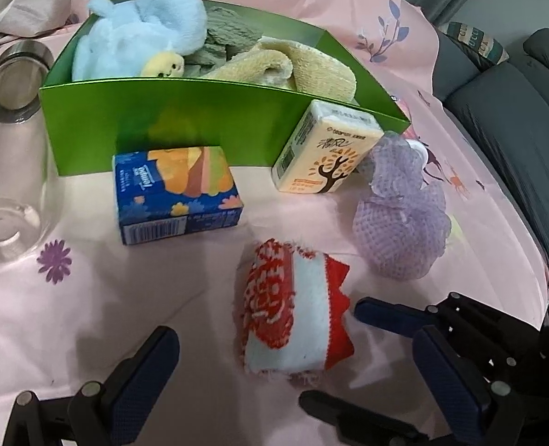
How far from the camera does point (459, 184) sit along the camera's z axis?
36.2 cm

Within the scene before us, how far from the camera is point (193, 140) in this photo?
17.0 centimetres

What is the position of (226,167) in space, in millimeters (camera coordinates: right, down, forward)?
(-30, -34, 169)

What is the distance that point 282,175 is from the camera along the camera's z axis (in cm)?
20.0

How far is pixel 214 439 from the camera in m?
0.100

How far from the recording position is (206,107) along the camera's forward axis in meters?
0.151

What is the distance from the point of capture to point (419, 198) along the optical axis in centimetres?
18.9

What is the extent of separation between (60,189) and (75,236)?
0.040 meters

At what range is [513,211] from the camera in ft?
1.632

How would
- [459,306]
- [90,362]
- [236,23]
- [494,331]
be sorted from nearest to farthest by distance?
[90,362], [494,331], [459,306], [236,23]

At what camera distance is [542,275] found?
15.15 inches

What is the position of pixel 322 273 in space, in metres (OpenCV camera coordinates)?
(0.023, 0.024, 0.133)

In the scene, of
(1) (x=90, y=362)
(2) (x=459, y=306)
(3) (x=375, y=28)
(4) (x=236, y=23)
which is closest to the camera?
(1) (x=90, y=362)

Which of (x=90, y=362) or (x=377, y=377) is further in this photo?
(x=377, y=377)

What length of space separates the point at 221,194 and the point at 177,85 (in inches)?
2.59

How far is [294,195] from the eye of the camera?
8.30 inches

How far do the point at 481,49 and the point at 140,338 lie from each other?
1313mm

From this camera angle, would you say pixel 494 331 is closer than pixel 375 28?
Yes

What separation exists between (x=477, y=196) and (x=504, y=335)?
0.342 metres

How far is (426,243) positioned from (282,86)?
159 mm

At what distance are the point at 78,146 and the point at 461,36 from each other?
126.6cm

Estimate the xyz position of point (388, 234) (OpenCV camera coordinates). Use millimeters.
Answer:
(80, 7, 186)

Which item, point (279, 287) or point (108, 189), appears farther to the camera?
point (108, 189)
